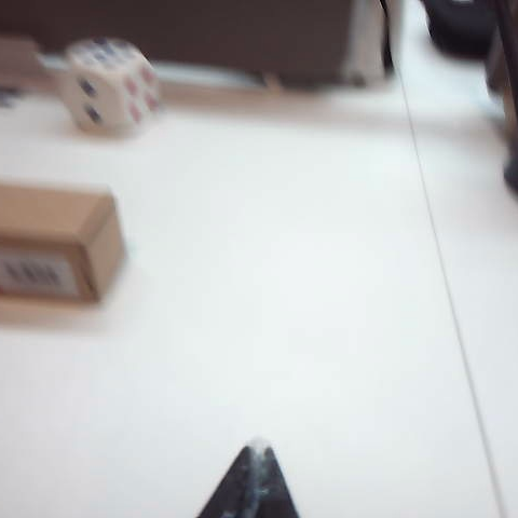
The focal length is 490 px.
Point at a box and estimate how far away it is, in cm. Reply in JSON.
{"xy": [27, 242], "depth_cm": 34.1}
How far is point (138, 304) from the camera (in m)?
0.386
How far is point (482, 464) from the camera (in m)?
0.306
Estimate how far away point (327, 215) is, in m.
0.498
